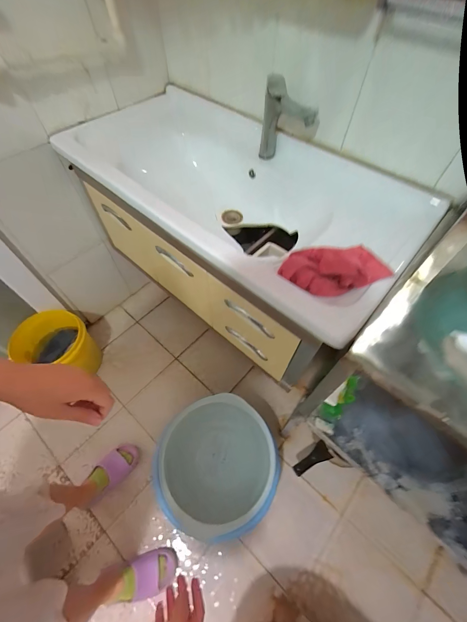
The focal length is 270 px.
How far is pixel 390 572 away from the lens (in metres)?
0.842

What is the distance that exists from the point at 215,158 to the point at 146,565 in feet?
4.223

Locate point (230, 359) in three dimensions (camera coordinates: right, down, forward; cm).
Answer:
(-1.5, 21.9, 120.8)

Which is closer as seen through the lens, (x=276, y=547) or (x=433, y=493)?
(x=433, y=493)

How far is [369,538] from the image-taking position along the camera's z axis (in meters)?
0.877

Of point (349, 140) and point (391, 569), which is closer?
point (349, 140)

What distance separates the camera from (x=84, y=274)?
1.246 m

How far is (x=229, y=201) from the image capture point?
976 millimetres

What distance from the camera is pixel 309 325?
1.591 ft

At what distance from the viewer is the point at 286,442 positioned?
1051 mm

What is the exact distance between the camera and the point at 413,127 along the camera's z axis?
622mm

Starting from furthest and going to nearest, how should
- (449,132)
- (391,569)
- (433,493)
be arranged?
(391,569), (433,493), (449,132)

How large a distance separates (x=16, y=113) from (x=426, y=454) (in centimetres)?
142.1

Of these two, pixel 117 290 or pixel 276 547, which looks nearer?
pixel 276 547

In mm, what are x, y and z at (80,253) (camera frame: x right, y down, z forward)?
(-662, -249, 1160)

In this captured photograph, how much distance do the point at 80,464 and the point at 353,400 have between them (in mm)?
994

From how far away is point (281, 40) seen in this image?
0.709 meters

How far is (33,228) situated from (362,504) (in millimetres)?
1582

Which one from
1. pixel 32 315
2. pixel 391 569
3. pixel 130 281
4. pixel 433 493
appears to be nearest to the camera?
pixel 433 493

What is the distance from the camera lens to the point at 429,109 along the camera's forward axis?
1.923 feet

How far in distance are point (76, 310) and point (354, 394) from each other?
116.3 cm

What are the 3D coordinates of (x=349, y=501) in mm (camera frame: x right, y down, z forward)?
(402, 662, 930)

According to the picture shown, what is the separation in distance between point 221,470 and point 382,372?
715 millimetres
